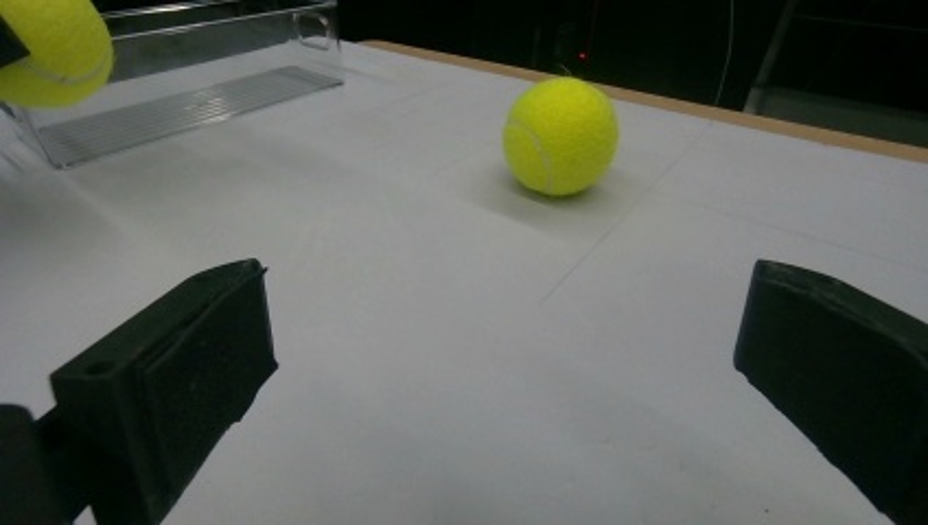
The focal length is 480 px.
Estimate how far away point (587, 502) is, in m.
0.141
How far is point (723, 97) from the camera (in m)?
1.451
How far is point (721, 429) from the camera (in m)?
0.161
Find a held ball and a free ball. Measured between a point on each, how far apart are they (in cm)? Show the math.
Held ball: pixel (49, 49), depth ≈ 20.9 cm
Free ball: pixel (561, 136), depth ≈ 24.8 cm
Gap across the image ≈ 23.6 cm
Depth gap = 24.8 - 20.9 = 3.9 cm
Distance = sqrt(gap across the image^2 + depth gap^2) = sqrt(23.6^2 + 3.9^2) = 23.9 cm
